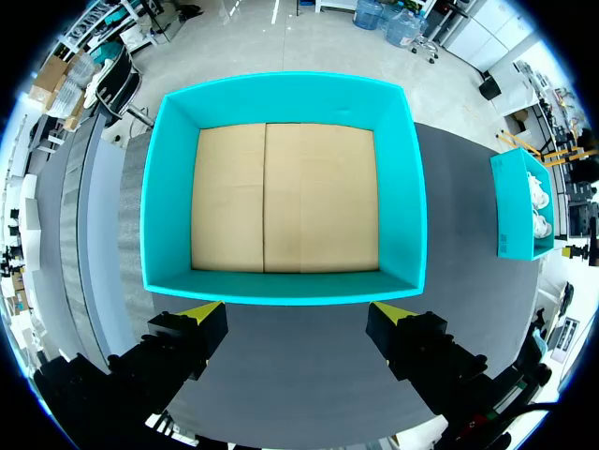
What's the front-to-back distance from the spot at [295, 106] to the spot at [321, 151], relative to the camera? In centimetres, please. Just the number.
Answer:
6
Please report the distance between the lens and the spot at [314, 382]. In centimetres, please. Just the number.
Answer:
34
Check: the spot at [398, 315] nearer than 4 centimeters to camera? Answer yes or no.
Answer:
no
What's the range from the camera to the spot at [324, 356]? In centimetres, please. Just the number.
Answer:
35
